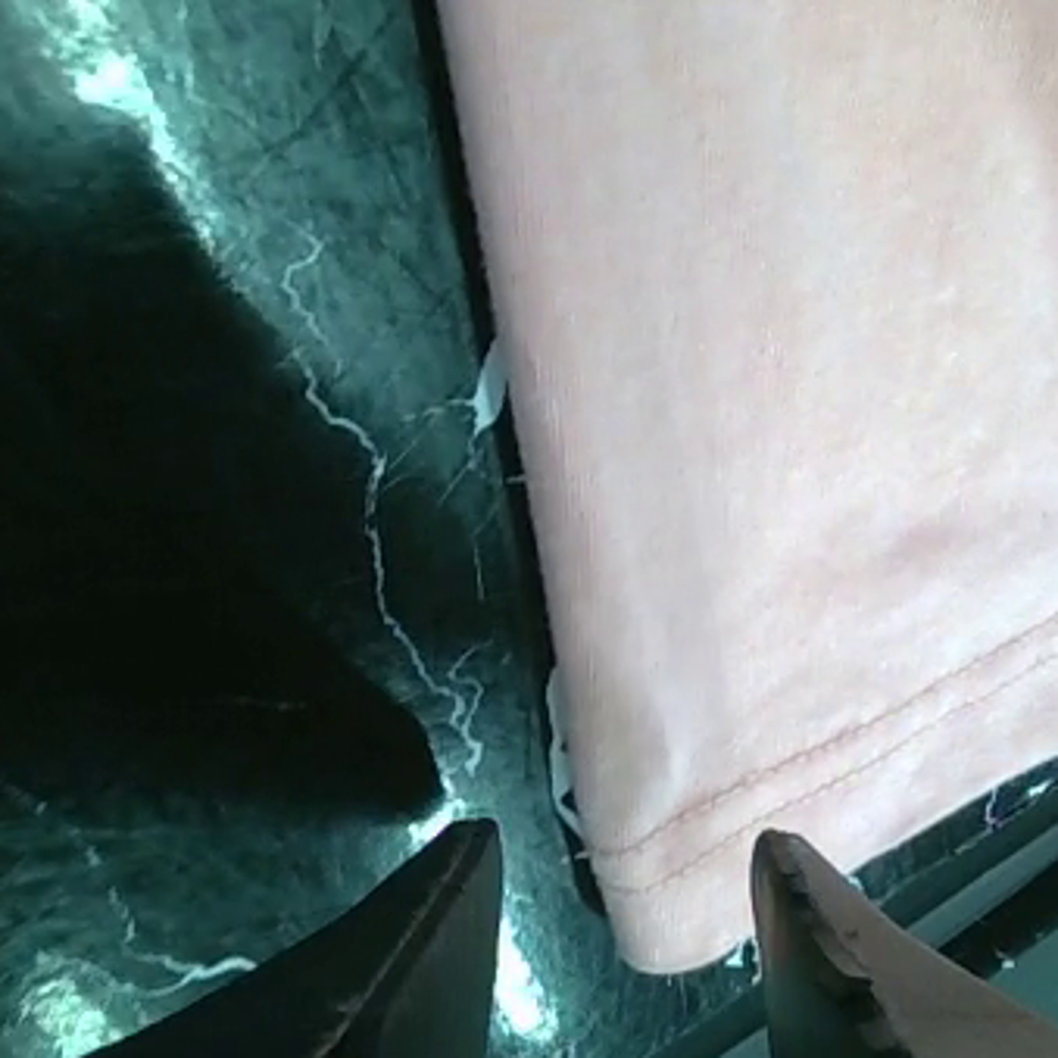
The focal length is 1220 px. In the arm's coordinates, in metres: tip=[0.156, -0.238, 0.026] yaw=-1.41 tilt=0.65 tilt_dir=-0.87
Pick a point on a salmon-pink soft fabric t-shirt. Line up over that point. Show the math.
Salmon-pink soft fabric t-shirt: pixel (1000, 313)
Where the gripper would land: (563, 793)
Offset right in the image ≈ 0.065 m
Offset up in the image ≈ 0.055 m
Image right, in the arm's axes = (cos(yaw), sin(yaw)) = (cos(-1.41), sin(-1.41)) = (0.160, -0.987)
Image up, in the arm's axes = (-sin(yaw), cos(yaw)) = (0.987, 0.160)
Move = offset right * image right + offset up * image up = 0.065 * (0.160, -0.987) + 0.055 * (0.987, 0.160) = (0.065, -0.055) m
Target = tip + move = (0.156, -0.238) + (0.065, -0.055) = (0.221, -0.293) m
Length of the move = sqrt(0.065^2 + (-0.055)^2) = 0.085 m
Lined up before moving (within 0.02 m)? 0.085 >= 0.02, so no
